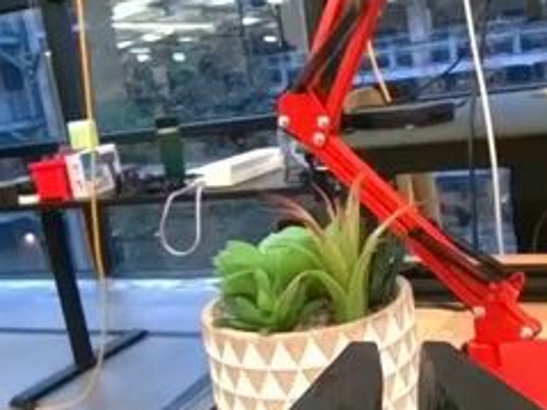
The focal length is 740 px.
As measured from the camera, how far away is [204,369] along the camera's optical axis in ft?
9.226

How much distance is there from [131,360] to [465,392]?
3076 millimetres

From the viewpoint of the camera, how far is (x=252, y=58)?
143.29 inches

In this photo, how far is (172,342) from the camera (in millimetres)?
3175

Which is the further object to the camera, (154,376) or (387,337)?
(154,376)

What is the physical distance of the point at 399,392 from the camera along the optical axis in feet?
1.425

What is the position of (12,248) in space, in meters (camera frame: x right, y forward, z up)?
(-1.470, 4.304, -0.253)

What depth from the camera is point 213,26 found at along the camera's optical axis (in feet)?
12.060

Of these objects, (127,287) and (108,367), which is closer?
(108,367)

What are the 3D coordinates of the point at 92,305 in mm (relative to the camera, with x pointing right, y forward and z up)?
(-863, 3613, -489)

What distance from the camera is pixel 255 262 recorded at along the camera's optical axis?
0.455m

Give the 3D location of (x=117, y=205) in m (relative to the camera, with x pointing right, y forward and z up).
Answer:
(-0.500, 2.452, -0.004)

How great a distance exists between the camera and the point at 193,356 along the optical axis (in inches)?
116.73

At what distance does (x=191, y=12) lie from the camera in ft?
12.136

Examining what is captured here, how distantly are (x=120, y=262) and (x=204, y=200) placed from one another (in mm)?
1707

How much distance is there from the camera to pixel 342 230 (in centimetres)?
43.0

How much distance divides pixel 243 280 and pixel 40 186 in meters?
2.193

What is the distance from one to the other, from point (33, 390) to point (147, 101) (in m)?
1.629

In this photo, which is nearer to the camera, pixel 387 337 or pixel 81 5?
pixel 387 337

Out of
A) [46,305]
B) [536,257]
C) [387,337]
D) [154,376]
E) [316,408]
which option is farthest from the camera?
[46,305]

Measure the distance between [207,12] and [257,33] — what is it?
273 mm

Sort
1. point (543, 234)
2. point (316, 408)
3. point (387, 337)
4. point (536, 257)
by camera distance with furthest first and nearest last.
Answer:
point (543, 234)
point (536, 257)
point (387, 337)
point (316, 408)

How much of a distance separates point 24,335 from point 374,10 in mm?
3331
